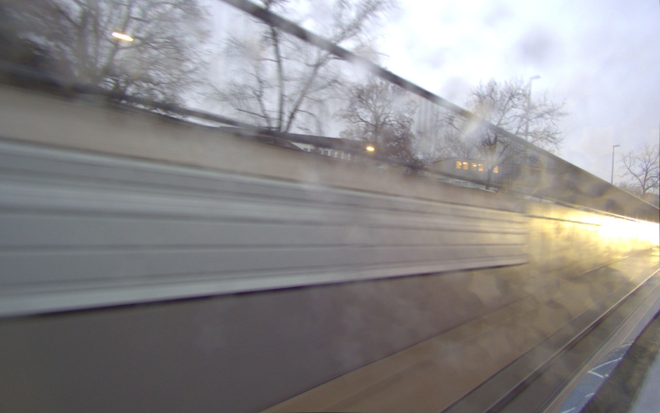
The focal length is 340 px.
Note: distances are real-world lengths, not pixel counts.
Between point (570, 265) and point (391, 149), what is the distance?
4384cm

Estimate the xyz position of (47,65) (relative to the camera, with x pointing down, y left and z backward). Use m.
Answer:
(-0.66, 1.41, -1.73)

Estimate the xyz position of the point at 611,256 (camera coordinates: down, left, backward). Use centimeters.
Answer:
(145, -794, -947)

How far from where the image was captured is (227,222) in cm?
224

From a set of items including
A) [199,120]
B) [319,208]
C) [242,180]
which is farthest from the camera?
[199,120]

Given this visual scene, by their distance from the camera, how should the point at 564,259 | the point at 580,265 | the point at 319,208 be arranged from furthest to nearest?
the point at 580,265, the point at 564,259, the point at 319,208

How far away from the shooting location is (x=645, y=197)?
14.1 m

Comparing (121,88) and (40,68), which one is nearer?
(40,68)

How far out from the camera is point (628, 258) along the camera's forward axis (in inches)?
404

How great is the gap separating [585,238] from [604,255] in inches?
71.7

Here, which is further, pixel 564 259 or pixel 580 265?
pixel 580 265

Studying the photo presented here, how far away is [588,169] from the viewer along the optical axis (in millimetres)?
8367

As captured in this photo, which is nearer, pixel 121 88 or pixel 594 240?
pixel 121 88

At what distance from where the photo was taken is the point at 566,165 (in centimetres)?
733

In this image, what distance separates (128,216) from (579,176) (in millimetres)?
9464

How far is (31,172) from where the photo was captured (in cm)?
162

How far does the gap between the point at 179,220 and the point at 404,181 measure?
1676cm

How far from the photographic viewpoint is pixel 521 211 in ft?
89.1

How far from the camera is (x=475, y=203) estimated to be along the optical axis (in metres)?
20.0

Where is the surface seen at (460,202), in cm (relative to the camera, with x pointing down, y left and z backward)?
(-2, -889, -2246)

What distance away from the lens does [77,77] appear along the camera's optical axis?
182 cm

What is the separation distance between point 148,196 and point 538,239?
604cm

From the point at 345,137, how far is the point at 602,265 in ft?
142
